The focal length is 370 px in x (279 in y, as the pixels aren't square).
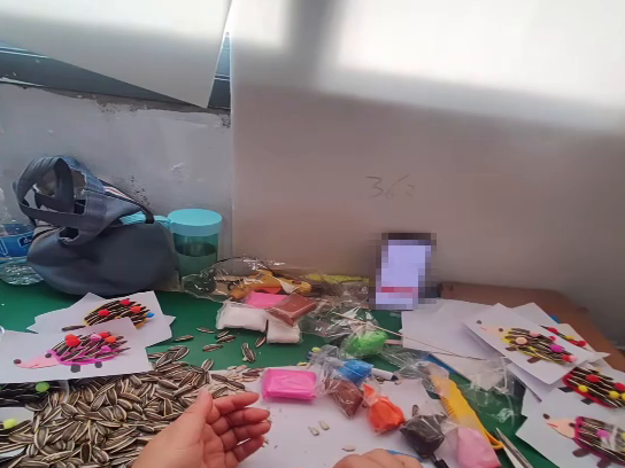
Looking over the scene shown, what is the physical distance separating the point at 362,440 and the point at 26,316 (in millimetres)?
491

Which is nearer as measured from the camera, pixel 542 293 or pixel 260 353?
pixel 260 353

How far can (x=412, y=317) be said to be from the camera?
21.95 inches

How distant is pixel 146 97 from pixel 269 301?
0.37m

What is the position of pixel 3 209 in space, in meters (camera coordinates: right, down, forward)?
(-0.420, -0.039, 0.508)

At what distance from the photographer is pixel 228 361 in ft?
1.45

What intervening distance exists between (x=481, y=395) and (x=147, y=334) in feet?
1.46

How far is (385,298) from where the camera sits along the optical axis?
24.81 inches

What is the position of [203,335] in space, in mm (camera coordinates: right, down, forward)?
(-151, 189, 479)

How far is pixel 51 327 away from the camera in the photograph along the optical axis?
1.436ft

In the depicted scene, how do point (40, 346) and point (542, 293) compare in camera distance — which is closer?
point (40, 346)

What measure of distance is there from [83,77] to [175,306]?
0.38 meters

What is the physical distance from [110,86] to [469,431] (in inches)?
25.64

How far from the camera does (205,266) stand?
544 mm

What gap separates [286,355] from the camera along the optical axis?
46.9cm

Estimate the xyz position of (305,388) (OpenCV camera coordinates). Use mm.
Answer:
(-8, 242, 390)

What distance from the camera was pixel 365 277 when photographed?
645mm

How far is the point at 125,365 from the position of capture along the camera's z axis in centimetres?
40.6

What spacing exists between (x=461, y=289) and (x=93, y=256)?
0.60 meters

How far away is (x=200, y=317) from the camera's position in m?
0.50
